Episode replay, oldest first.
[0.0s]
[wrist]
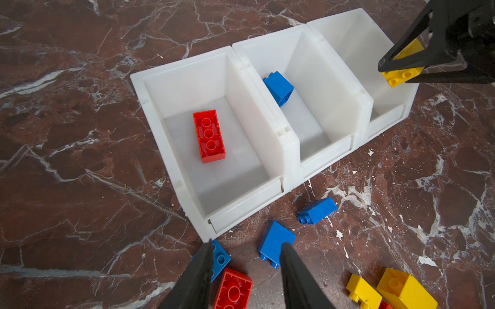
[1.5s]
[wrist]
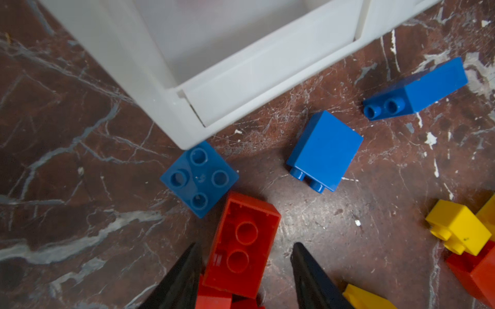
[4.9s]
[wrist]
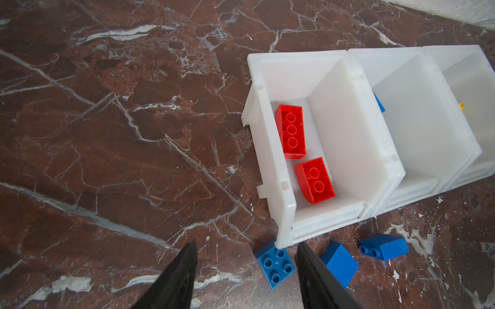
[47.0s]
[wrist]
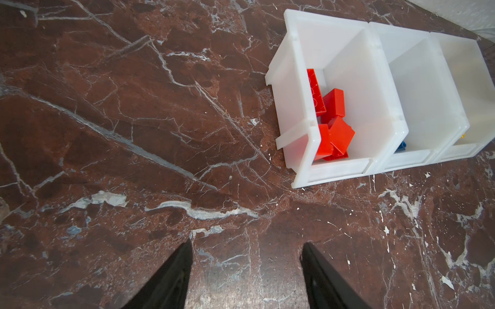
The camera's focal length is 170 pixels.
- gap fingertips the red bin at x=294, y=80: 0.161 m
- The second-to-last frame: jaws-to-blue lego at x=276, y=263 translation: 0.032 m to the right; 0.093 m down; 0.055 m forward
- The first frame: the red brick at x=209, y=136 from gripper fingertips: 0.173 m
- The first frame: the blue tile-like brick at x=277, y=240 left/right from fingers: 0.038 m to the right
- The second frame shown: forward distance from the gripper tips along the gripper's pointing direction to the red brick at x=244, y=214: 0.017 m
